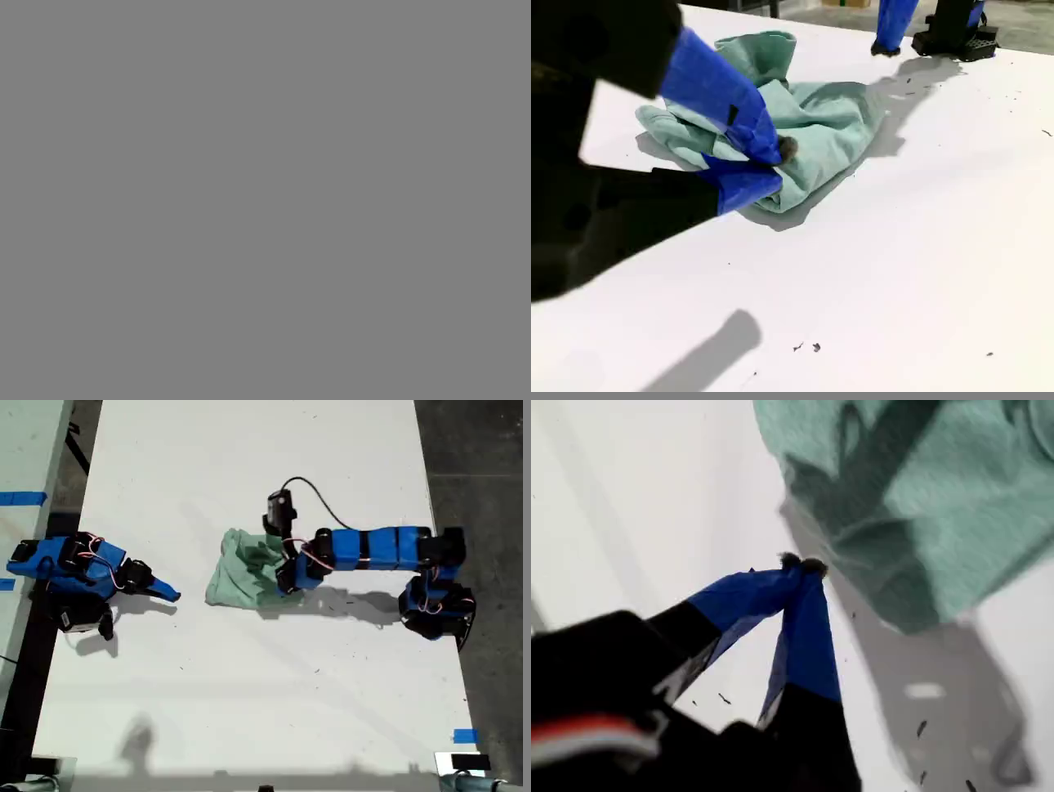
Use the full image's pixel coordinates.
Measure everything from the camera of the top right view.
Between the surface at (859, 187) and the surface at (867, 270), the lens is nearest to the surface at (867, 270).
The camera depth at the surface at (971, 170) is 23.1 cm.
When the surface at (958, 174) and the surface at (795, 229) are compared by distance to the camera, the closer is the surface at (795, 229).
From where the picture was taken, the surface at (958, 250) is about 17.6 cm away.
In this image, the depth of the surface at (885, 213) is roughly 19.5 cm.
Taking depth into account, the surface at (958, 250) and the surface at (867, 270) are 4.9 cm apart.
